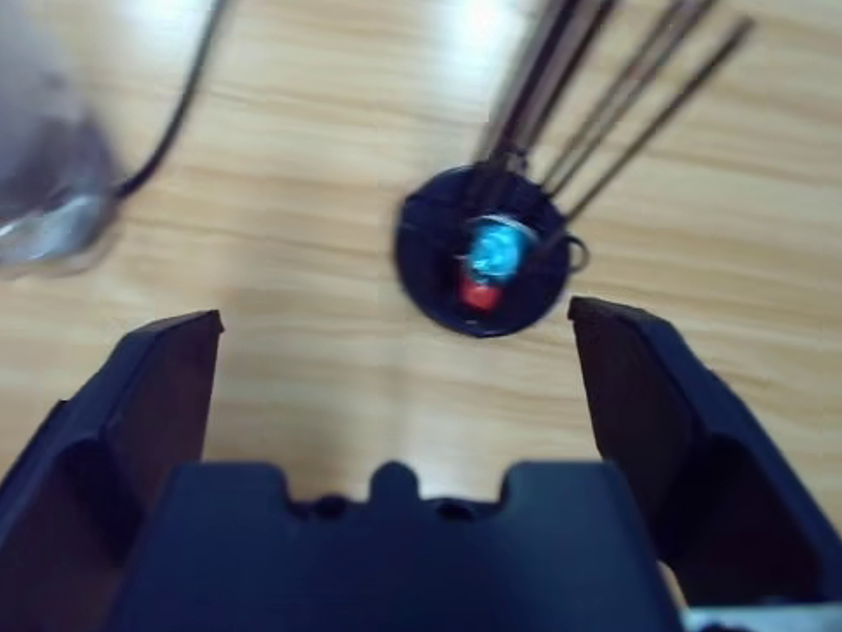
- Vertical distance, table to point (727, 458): 22.1 centimetres.
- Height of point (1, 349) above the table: 0.0 centimetres.
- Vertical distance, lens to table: 29.7 centimetres.
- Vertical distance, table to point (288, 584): 24.2 centimetres.
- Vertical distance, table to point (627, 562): 24.4 centimetres.
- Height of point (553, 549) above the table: 24.3 centimetres.
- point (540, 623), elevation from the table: 24.7 centimetres.
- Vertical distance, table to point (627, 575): 24.5 centimetres.
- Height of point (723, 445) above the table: 22.2 centimetres.
